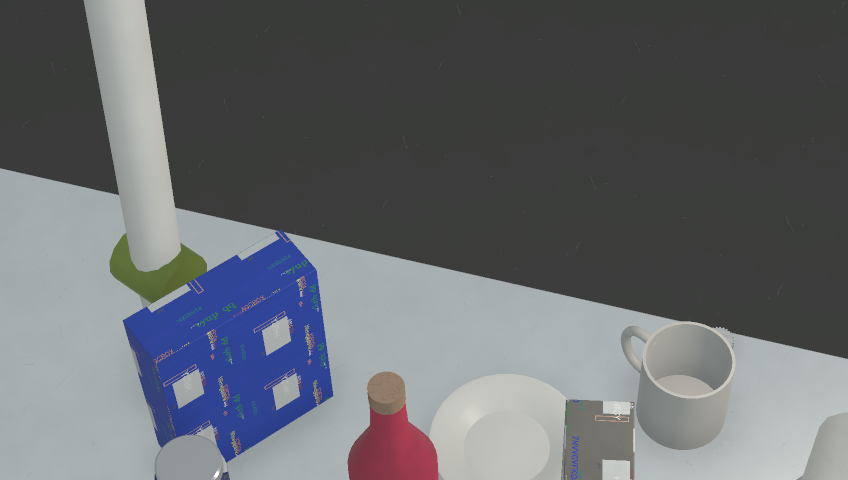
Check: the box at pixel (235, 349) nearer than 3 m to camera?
Yes.
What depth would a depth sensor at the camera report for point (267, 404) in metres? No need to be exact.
1.7 m.
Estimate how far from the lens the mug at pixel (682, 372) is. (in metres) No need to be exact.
1.7 m.
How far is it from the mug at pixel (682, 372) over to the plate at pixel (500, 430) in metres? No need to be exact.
0.2 m.
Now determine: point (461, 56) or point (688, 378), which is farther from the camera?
Point (461, 56).
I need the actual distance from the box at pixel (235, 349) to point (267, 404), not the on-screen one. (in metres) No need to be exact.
0.1 m.
